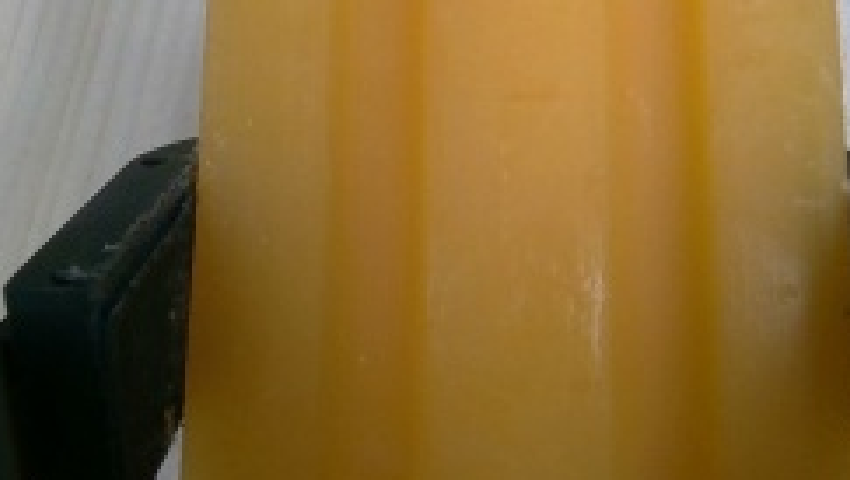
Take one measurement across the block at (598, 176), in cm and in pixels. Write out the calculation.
Physical size ≈ 6.6 cm
Endpoints: (201, 176), (844, 176)
Apparent size = 844 - 201 = 643 px
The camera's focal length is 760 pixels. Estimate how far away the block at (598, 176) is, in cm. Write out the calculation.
Depth = focal length * physical size / apparent size = 760 * 6.6 / 643 = 7.8 cm
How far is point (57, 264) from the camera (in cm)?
6.7
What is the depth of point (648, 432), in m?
0.072
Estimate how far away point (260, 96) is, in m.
0.080
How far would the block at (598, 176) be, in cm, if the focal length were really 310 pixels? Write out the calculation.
Depth = focal length * physical size / apparent size = 310 * 6.6 / 643 = 3.2 cm
